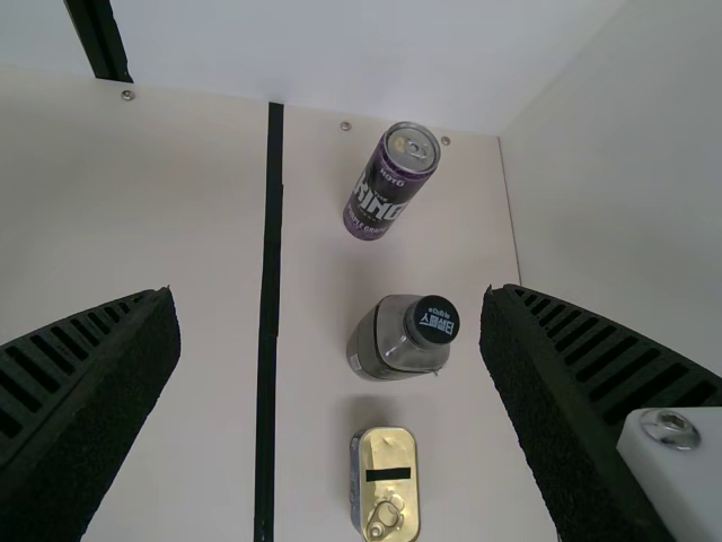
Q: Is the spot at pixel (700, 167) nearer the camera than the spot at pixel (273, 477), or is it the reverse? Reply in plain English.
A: Looks like the spot at pixel (700, 167).
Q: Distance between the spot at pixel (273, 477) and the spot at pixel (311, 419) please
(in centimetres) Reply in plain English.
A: Estimated: 6.3 cm.
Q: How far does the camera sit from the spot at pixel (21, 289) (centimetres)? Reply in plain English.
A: 41.0 cm, roughly.
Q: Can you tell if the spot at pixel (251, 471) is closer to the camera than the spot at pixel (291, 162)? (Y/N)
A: Y.
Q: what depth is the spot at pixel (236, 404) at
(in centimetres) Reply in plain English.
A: It's roughly 42.8 cm from the lens.
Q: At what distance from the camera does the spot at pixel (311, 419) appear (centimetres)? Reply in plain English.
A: Its depth is about 44.2 cm.
